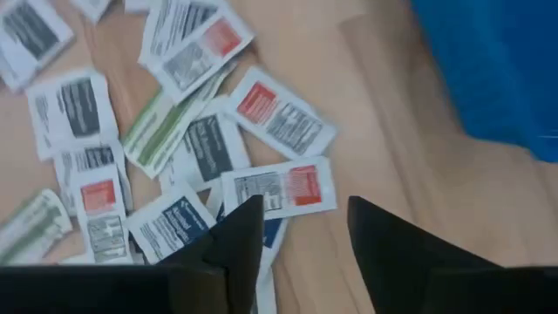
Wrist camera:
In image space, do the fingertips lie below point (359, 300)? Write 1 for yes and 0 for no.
0
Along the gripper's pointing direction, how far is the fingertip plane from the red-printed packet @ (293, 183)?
about 5.1 centimeters
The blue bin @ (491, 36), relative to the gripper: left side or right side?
right
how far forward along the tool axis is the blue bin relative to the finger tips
about 1.9 centimeters
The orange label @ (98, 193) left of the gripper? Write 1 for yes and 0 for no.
1
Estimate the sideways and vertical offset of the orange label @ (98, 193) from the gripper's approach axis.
12.1 centimeters to the left, 2.5 centimeters down
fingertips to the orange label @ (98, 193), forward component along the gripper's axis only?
about 5.8 centimeters
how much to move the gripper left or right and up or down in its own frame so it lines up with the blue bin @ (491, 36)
6.9 centimeters to the right, 6.1 centimeters up
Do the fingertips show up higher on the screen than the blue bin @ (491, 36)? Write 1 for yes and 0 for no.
0
